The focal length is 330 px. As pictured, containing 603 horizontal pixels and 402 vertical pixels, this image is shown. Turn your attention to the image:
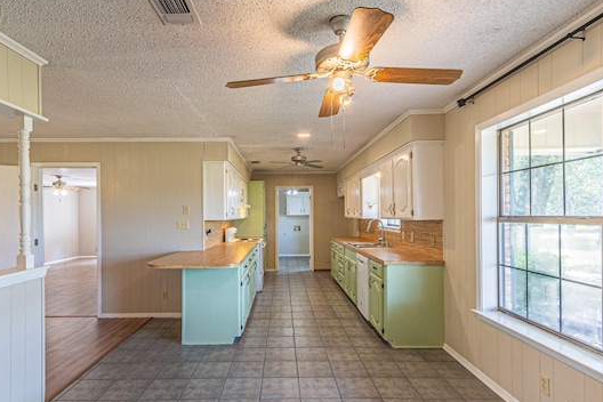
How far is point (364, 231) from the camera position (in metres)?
6.54

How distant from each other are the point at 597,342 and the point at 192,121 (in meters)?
3.80

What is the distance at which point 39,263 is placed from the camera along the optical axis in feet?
13.6

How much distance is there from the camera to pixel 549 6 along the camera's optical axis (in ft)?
5.89

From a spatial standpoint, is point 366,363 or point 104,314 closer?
point 366,363

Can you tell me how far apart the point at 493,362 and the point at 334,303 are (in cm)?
262

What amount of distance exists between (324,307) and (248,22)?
3.94m

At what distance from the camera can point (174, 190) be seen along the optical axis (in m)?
4.37

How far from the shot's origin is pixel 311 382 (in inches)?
104

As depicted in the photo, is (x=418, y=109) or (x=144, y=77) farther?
(x=418, y=109)

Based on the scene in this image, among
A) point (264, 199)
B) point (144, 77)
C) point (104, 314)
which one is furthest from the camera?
point (264, 199)

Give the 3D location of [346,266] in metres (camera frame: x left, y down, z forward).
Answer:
(-0.71, 1.06, 5.28)

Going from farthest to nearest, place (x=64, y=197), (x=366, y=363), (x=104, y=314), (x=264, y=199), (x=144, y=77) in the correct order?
(x=64, y=197) > (x=264, y=199) > (x=104, y=314) > (x=366, y=363) > (x=144, y=77)

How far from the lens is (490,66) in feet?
8.21

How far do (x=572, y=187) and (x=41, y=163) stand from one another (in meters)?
5.59

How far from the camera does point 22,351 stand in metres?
1.93

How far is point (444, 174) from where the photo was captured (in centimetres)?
343

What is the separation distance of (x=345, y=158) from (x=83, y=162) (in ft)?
14.1

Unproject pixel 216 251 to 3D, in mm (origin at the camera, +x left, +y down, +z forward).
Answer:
(1133, 677, 4269)

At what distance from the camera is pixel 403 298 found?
3353 millimetres

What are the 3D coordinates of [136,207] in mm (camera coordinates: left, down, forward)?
(2234, 90, 4312)

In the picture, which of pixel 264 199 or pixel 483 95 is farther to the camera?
pixel 264 199

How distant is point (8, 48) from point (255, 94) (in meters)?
1.68
